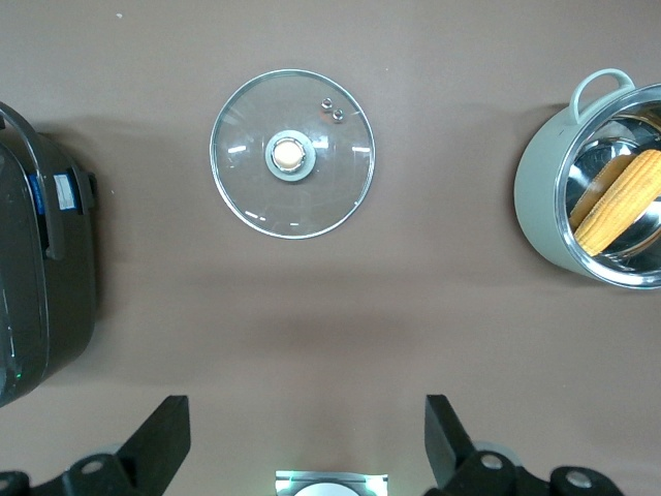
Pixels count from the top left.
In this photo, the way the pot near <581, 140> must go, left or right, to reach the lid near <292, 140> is left.
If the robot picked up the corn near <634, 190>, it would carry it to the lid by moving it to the left in the frame.
